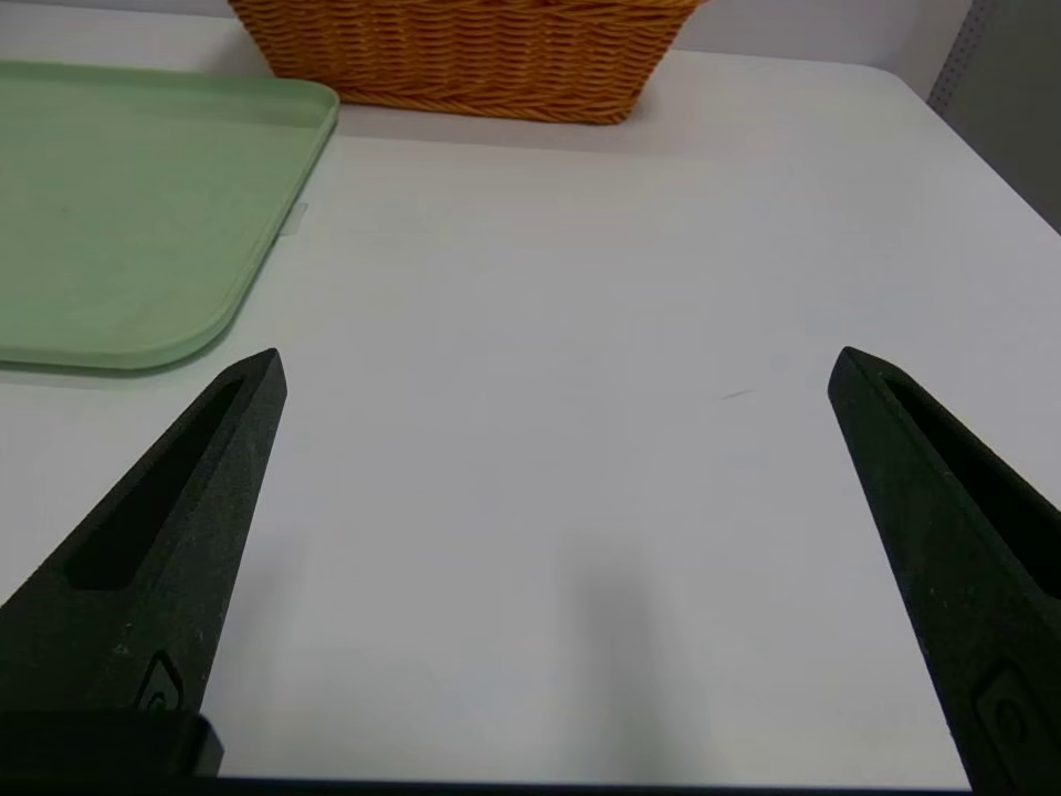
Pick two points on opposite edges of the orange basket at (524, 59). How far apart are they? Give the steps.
Physical size ≈ 23.3 cm
Edge pixels: (269, 61), (657, 61)
Size in the image = 657 - 269 = 388 px
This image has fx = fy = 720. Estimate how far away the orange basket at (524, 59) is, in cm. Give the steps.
Depth = focal length × physical size / size in the image = 720 × 23.3 / 388 = 43.2 cm
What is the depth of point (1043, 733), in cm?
6.8
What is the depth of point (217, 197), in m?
0.355
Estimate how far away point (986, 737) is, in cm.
7.7
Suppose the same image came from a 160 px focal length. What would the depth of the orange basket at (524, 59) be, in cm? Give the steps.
Depth = focal length × physical size / size in the image = 160 × 23.3 / 388 = 9.6 cm
